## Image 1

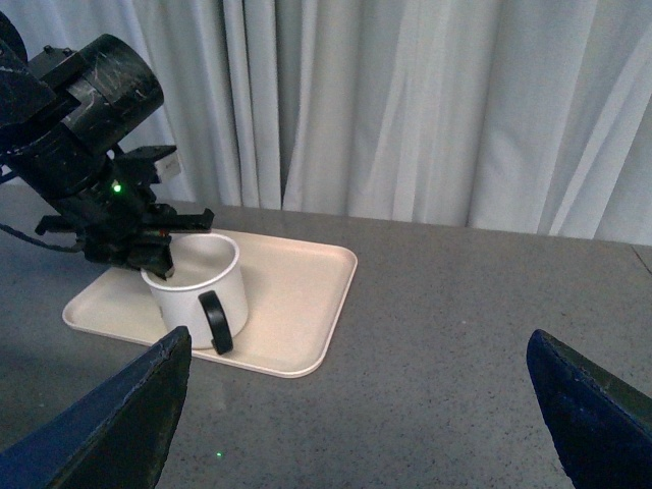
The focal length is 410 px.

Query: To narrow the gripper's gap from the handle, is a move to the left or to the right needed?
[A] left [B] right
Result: A
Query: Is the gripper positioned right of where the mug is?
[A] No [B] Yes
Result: B
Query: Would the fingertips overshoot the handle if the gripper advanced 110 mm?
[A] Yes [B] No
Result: B
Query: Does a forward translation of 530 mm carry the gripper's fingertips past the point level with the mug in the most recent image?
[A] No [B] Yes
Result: B
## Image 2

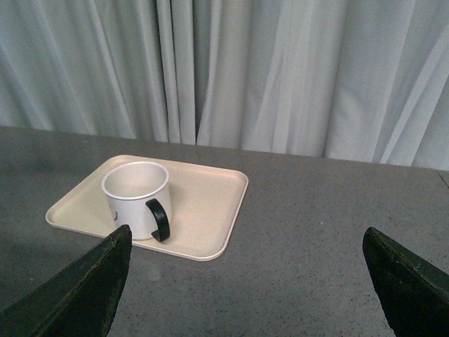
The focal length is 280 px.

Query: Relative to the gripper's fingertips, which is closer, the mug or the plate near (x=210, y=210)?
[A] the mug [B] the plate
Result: A
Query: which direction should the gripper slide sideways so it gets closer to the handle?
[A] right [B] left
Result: B
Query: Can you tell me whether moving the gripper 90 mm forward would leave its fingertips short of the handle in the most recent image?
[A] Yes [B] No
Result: A
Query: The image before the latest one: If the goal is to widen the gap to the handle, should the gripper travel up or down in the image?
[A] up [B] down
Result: A
